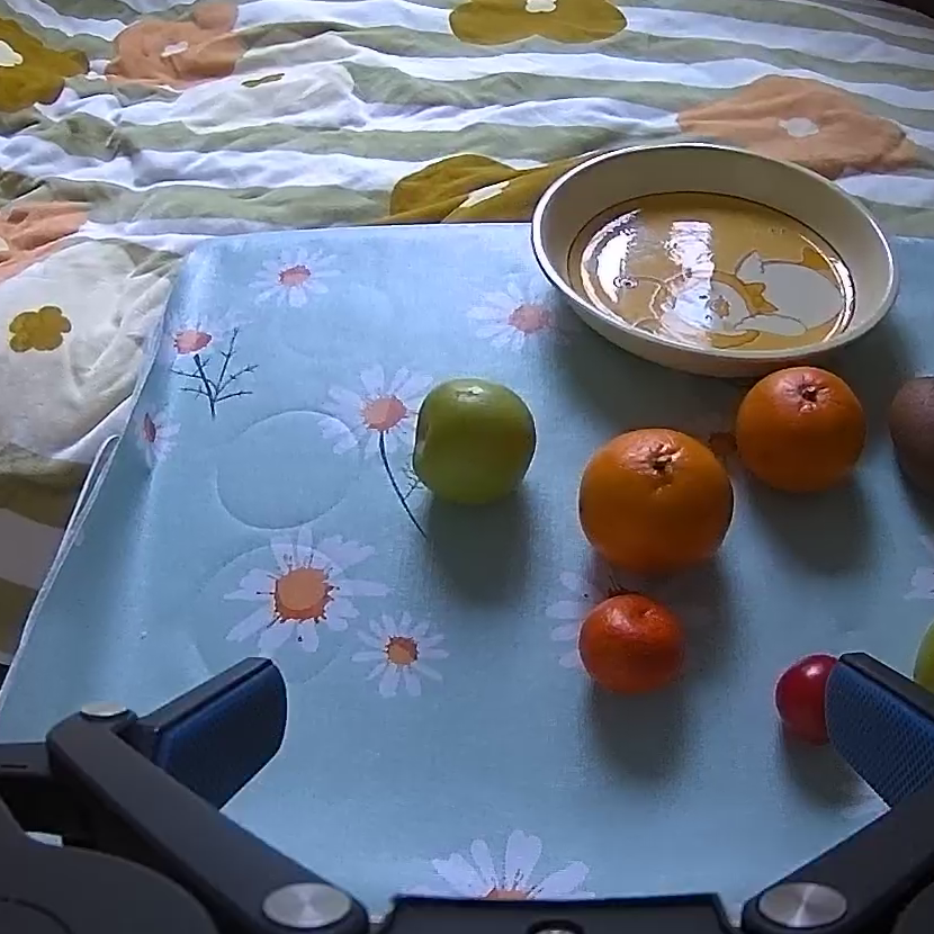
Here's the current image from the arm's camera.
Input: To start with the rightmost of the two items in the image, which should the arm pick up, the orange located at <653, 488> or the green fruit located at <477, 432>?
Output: the orange
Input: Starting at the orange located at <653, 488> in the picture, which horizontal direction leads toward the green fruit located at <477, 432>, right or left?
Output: left
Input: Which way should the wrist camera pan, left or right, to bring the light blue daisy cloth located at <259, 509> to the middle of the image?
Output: left
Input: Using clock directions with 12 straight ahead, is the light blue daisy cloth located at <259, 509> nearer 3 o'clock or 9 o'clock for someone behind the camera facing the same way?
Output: 9 o'clock
